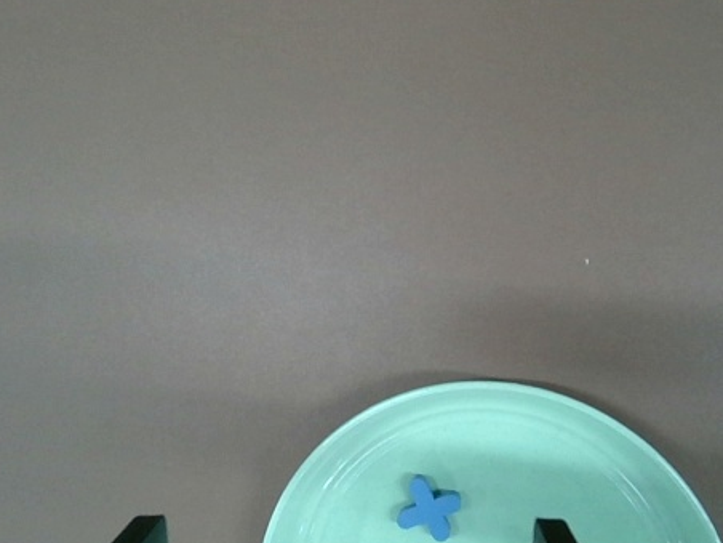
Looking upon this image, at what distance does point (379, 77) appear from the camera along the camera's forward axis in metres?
0.301

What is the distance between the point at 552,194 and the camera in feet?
0.920

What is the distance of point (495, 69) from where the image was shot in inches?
11.41

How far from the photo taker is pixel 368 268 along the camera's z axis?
295mm

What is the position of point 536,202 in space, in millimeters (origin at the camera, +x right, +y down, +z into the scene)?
(80, -31, 282)

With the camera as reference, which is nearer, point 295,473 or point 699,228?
point 699,228

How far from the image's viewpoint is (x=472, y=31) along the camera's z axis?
293 mm

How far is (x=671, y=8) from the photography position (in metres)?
0.276

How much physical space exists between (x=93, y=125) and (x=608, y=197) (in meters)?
0.258

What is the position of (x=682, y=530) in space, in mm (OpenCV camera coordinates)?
(133, 107, 242)

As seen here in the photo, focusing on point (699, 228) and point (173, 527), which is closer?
point (699, 228)

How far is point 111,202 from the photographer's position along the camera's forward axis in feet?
1.068

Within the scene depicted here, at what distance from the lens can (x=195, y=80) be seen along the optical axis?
1.052ft

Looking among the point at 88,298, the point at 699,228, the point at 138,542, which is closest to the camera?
the point at 138,542

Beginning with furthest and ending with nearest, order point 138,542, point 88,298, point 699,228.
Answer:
point 88,298
point 699,228
point 138,542

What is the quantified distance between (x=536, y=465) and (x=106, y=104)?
27.7 centimetres

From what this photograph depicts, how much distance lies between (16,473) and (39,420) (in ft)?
0.102

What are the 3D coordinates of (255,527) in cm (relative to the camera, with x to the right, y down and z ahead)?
(-5.2, 12.6, 29.7)

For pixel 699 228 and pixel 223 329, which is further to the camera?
pixel 223 329

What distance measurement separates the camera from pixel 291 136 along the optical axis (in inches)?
12.13

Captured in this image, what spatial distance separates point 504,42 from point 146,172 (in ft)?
0.610

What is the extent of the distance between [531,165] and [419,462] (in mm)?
144

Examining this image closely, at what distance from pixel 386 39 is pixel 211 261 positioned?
0.447 ft
